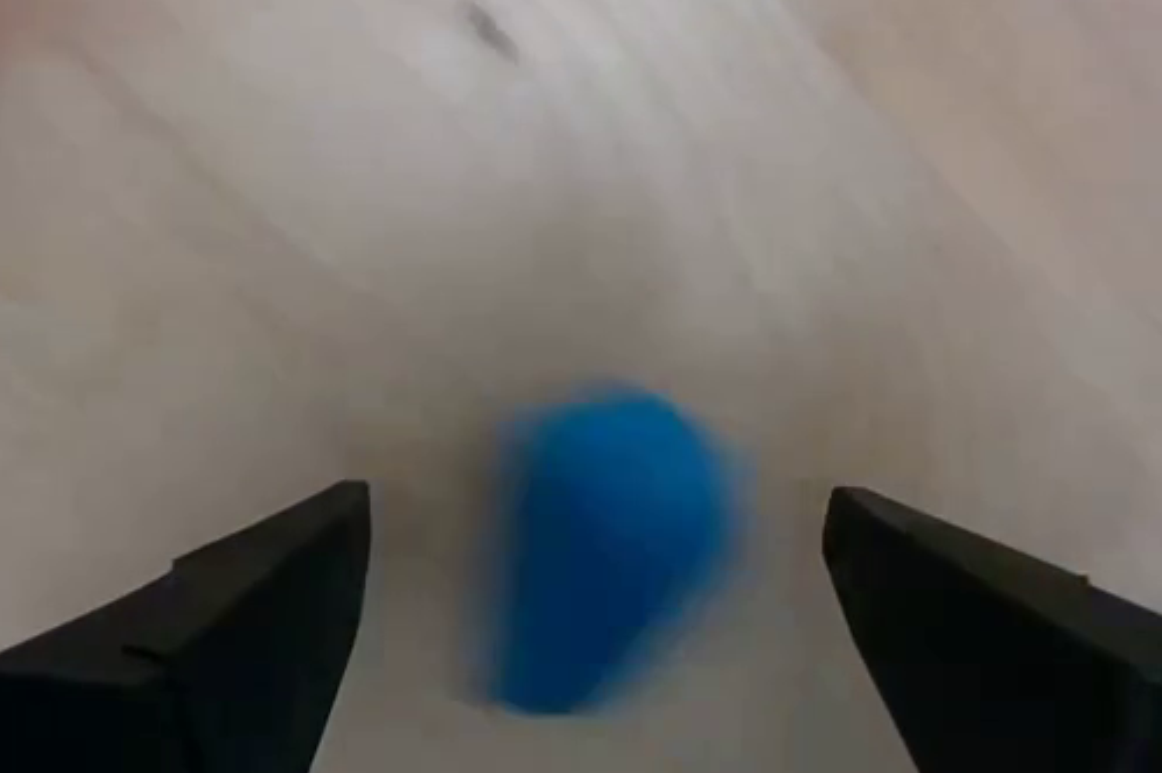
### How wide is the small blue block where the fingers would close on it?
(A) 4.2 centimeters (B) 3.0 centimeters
(A) 4.2 centimeters

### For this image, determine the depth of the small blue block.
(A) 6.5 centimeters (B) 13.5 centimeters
(B) 13.5 centimeters

